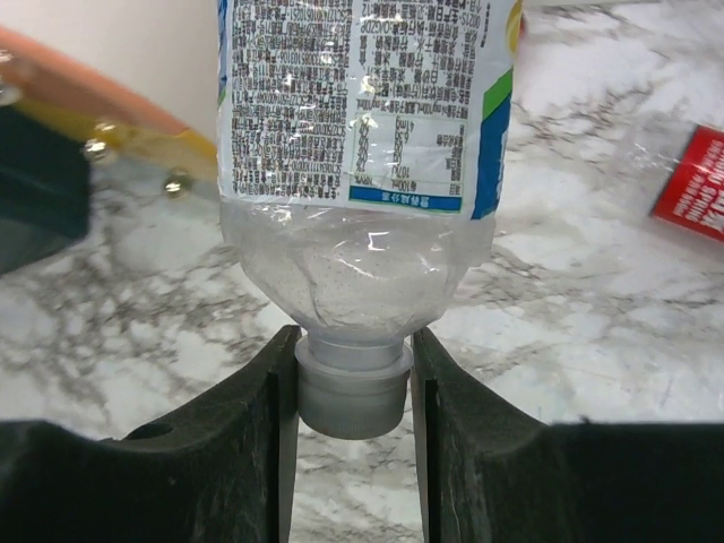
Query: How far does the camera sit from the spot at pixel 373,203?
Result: 9.2 centimetres
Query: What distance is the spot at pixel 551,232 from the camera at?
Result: 36.1 centimetres
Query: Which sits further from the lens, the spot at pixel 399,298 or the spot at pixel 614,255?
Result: The spot at pixel 614,255
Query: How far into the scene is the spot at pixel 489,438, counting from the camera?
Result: 6.7 centimetres
